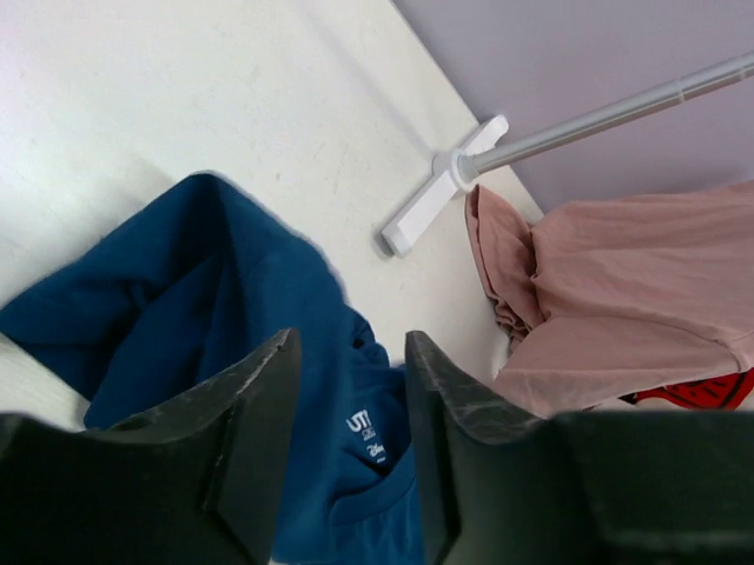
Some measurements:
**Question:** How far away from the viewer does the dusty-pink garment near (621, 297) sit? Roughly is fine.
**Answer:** I'd estimate 477 millimeters.

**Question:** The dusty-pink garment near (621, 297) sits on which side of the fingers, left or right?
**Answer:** That's right.

